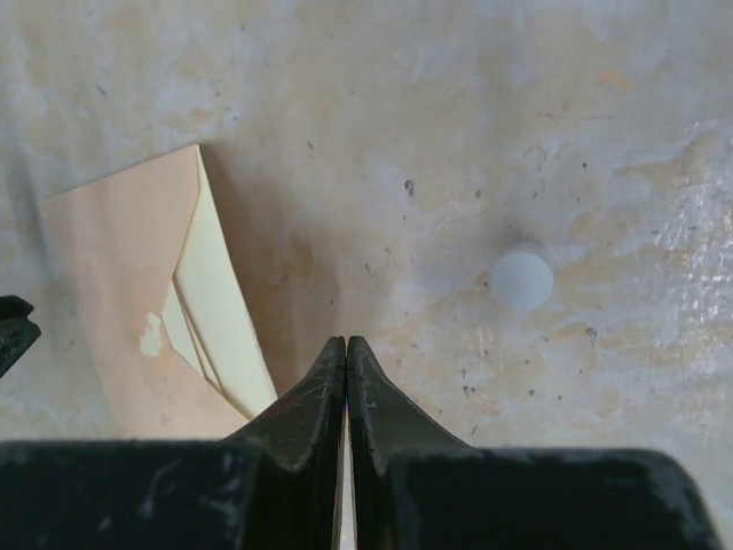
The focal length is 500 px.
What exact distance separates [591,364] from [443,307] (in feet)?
0.186

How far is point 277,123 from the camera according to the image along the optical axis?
201 mm

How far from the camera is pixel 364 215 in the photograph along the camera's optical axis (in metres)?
0.197

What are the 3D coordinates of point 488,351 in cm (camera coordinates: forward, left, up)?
(19.1, -4.7, -2.9)

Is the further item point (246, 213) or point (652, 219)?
point (246, 213)

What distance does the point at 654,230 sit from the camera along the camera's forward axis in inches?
6.34

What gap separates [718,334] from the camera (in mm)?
161

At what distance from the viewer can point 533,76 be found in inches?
6.45

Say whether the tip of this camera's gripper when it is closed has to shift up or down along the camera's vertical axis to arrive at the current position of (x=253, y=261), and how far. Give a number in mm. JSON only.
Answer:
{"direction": "up", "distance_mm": 27}

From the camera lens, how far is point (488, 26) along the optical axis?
16.5 cm

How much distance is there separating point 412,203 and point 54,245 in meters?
0.205

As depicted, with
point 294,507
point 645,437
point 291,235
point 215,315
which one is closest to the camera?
point 294,507

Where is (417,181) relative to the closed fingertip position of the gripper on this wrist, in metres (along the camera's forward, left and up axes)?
(0.037, -0.025, 0.056)

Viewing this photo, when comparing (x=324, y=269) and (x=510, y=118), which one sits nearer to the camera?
(x=510, y=118)

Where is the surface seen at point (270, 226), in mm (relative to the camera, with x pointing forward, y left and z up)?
(214, 41, 21)

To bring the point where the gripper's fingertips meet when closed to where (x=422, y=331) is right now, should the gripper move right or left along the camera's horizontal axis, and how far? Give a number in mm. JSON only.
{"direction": "right", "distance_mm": 28}

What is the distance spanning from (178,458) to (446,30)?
172 mm

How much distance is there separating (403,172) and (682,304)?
0.344 feet

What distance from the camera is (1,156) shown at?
0.267 metres

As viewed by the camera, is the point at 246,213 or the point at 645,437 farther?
the point at 246,213

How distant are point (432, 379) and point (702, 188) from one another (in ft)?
0.378

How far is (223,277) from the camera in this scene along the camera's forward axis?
22.9cm

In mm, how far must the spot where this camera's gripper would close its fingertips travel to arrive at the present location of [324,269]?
66

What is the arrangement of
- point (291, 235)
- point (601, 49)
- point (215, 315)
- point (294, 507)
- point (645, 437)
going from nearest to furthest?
1. point (294, 507)
2. point (601, 49)
3. point (645, 437)
4. point (291, 235)
5. point (215, 315)

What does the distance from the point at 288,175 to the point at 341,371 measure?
11.6 cm

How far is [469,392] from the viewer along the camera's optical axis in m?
0.198

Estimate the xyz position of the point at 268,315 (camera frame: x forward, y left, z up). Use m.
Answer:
(0.225, 0.045, -0.018)
